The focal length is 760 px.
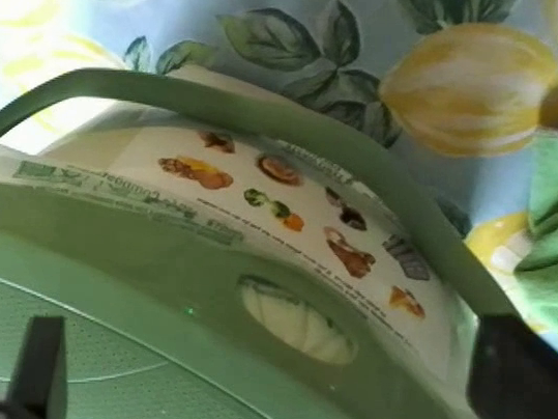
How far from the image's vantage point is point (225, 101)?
34.7 cm

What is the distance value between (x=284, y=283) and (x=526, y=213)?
0.684 feet

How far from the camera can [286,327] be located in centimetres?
25.0

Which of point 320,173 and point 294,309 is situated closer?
point 294,309

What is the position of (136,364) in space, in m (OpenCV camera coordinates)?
(-0.045, 0.050, 0.237)

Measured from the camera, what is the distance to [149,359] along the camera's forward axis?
0.236 metres

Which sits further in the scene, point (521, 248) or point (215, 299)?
point (521, 248)

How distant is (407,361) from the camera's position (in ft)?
0.902

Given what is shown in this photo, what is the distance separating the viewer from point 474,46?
387mm

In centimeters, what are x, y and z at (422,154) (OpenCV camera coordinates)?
(7.3, -2.9, 42.3)

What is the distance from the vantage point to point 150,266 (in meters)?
0.247

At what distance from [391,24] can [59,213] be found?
0.207 m

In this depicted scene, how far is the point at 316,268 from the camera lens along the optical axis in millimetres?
282

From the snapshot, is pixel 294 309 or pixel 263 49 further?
pixel 263 49

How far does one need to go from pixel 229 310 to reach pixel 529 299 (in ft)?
0.745

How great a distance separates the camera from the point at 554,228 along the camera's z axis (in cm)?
41.0

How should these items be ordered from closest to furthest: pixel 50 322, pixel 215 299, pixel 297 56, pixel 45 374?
1. pixel 45 374
2. pixel 50 322
3. pixel 215 299
4. pixel 297 56

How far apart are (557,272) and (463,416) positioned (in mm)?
152

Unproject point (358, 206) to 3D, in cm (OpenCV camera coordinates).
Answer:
(3.4, -0.1, 35.0)

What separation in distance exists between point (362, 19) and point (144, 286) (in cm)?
20.8

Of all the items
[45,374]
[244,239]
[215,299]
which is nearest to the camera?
[45,374]

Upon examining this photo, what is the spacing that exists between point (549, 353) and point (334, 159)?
0.690 feet

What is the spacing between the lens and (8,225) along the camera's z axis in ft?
0.806
